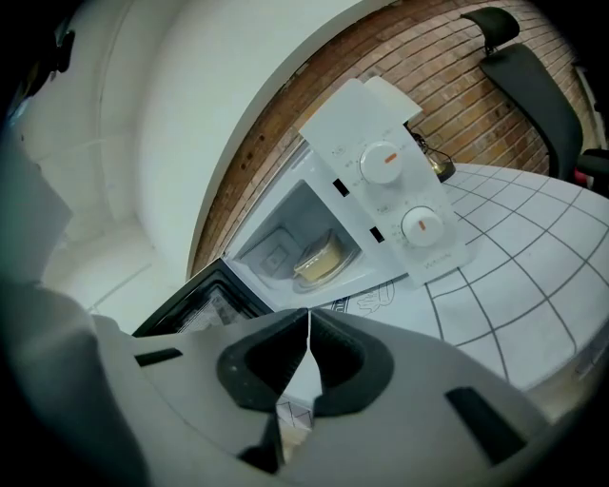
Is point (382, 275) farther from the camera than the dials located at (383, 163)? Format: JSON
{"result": true}
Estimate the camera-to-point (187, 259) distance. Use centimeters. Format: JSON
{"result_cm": 127.0}
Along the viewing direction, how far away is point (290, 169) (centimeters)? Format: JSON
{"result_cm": 18.5}
